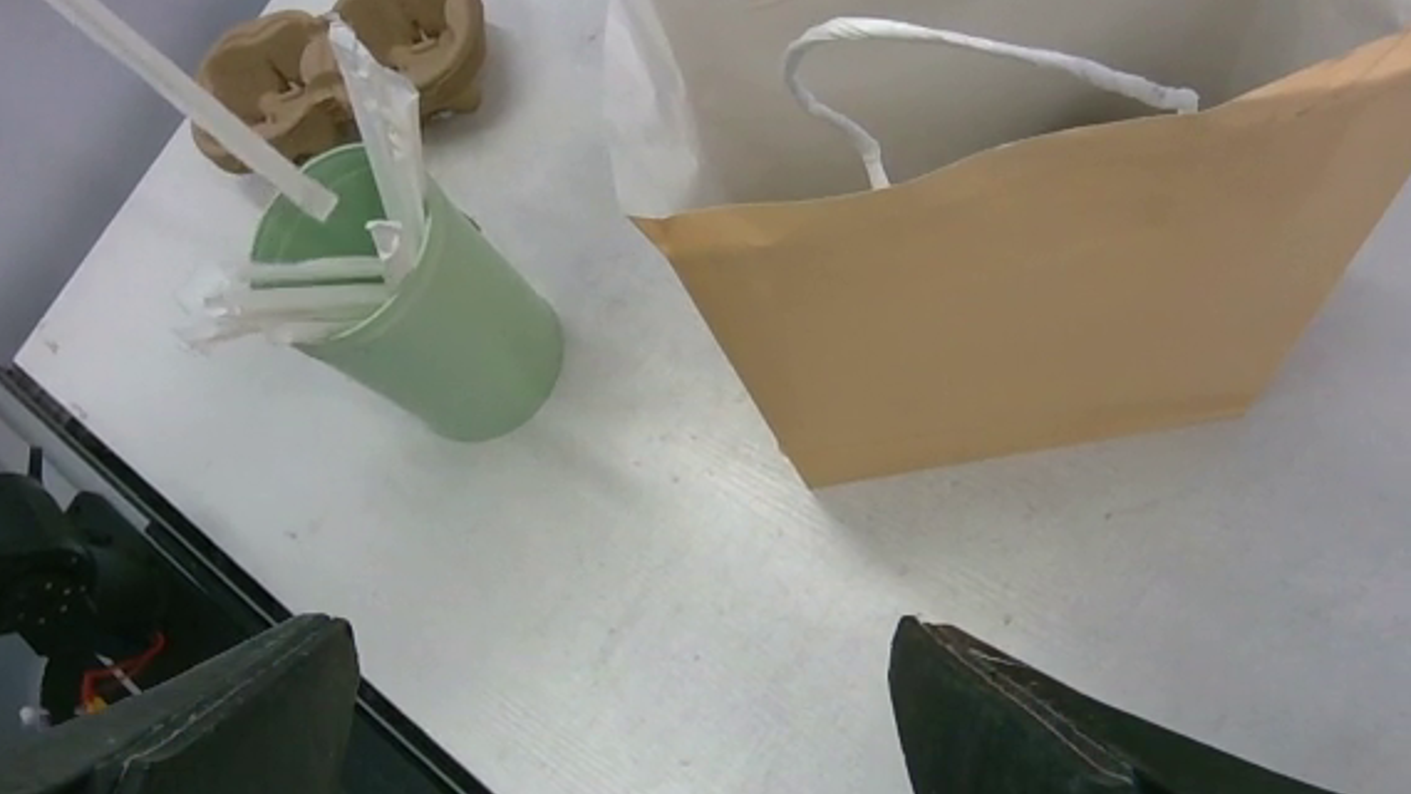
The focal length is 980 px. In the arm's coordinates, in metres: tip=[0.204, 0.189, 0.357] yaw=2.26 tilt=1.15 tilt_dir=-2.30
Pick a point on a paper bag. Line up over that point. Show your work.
Paper bag: pixel (1102, 276)
Going straight down, the gripper lands at: (852, 669)
Gap right in the image ≈ 0.103 m
Gap up in the image ≈ 0.114 m
Image right, in the arm's axes = (cos(yaw), sin(yaw)) = (cos(2.26), sin(2.26)) = (-0.636, 0.772)
Image up, in the arm's axes = (-sin(yaw), cos(yaw)) = (-0.772, -0.636)
Move = gap right × image right + gap up × image up = 0.103 × (-0.636, 0.772) + 0.114 × (-0.772, -0.636) = (-0.154, 0.007) m
Target = tip + move = (0.204, 0.189) + (-0.154, 0.007) = (0.050, 0.196) m
Length of the move = √((-0.154)² + 0.007²) = 0.154 m
Lined up before moving (within 0.02 m)? 0.154 ≥ 0.02, so no
